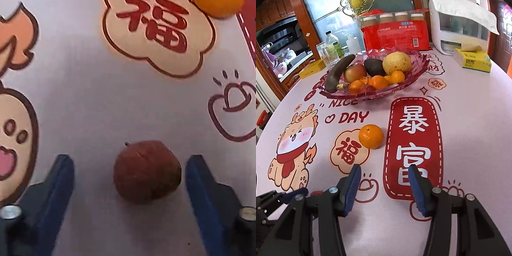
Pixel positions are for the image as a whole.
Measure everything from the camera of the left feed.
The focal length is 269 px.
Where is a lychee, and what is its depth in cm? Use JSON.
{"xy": [145, 170], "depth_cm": 11.2}
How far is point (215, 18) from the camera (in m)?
0.189
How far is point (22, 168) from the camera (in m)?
0.124
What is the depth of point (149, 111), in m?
0.149
